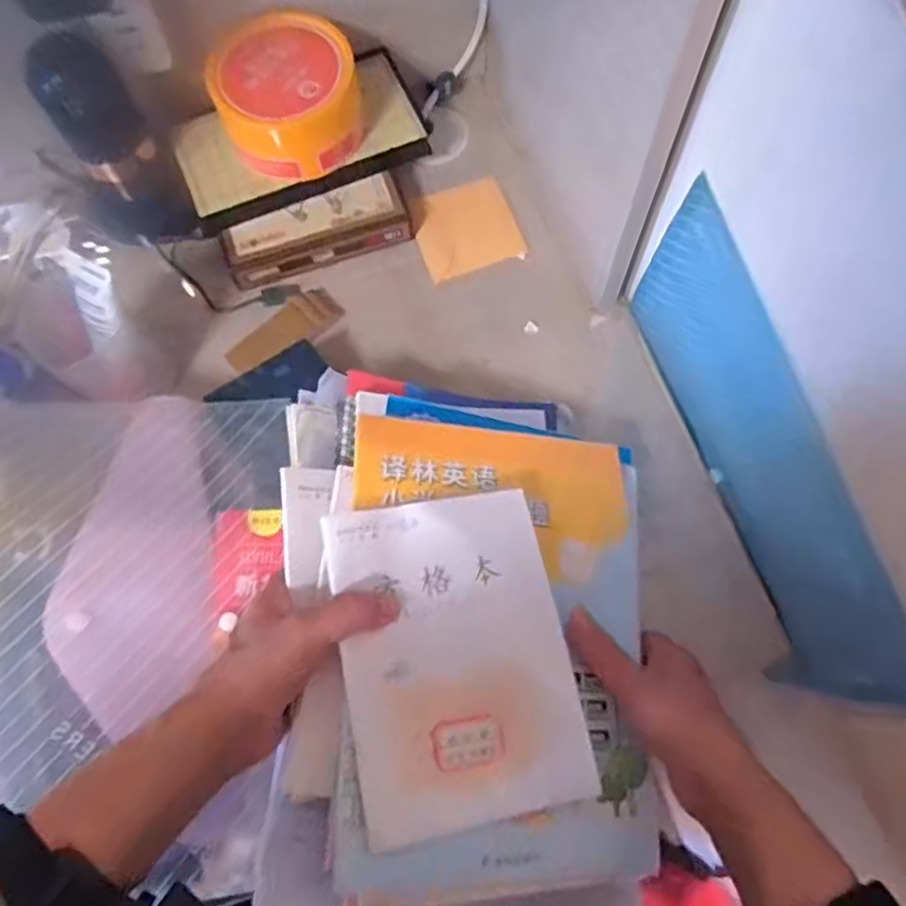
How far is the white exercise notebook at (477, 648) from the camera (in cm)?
38.9
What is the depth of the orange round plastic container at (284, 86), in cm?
54.6
